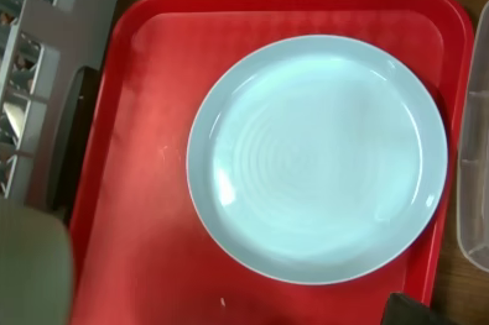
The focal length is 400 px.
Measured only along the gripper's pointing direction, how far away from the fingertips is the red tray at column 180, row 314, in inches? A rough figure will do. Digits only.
7

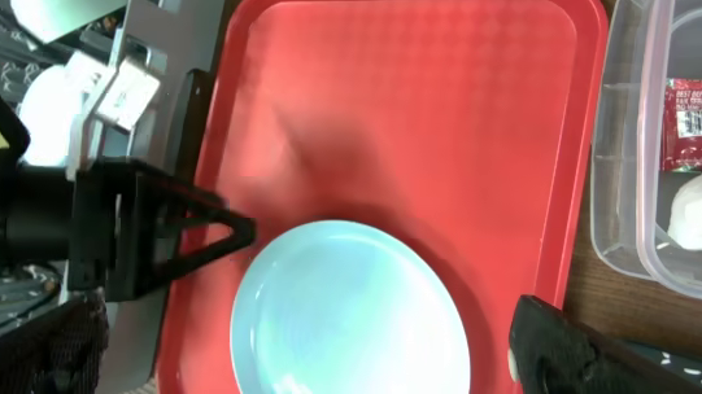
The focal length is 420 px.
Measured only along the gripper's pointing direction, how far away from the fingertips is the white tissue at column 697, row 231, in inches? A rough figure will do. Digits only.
4

